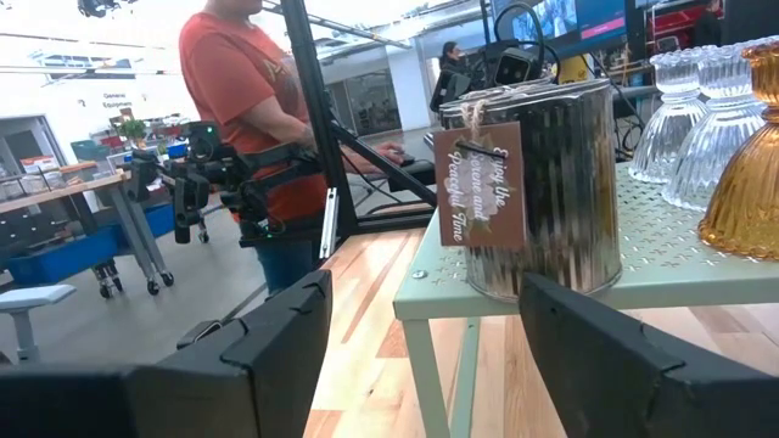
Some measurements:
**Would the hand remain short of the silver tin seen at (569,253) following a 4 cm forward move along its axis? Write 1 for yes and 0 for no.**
1

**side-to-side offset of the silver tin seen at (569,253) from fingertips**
67 mm right to line up with the silver tin seen at (569,253).

